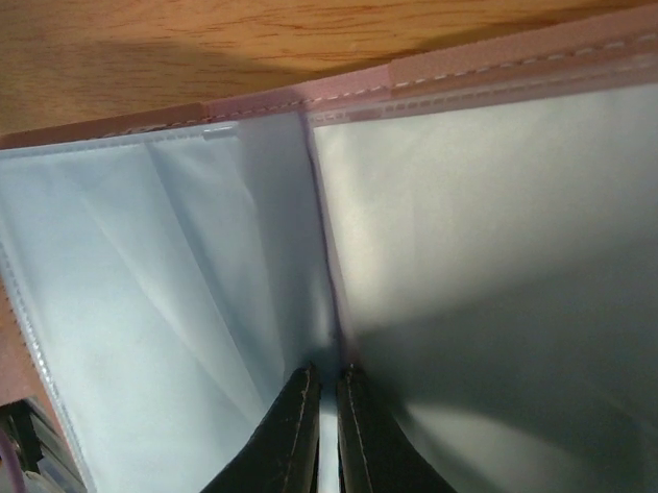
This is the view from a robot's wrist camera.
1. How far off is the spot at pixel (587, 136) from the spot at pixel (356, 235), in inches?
1.6 in
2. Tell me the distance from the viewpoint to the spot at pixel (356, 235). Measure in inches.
3.1 in
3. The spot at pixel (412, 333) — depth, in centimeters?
8.0 cm
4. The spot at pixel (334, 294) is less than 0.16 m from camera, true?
Yep
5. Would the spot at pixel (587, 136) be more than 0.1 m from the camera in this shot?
Nope
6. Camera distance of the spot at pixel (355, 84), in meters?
0.072 m
